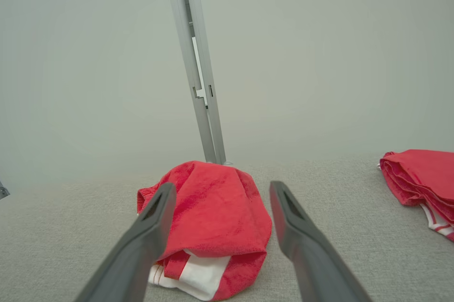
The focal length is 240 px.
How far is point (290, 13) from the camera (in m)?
0.61
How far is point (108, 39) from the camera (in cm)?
72.5
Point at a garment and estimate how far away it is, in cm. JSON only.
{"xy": [208, 265], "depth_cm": 22.7}
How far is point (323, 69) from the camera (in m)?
0.66
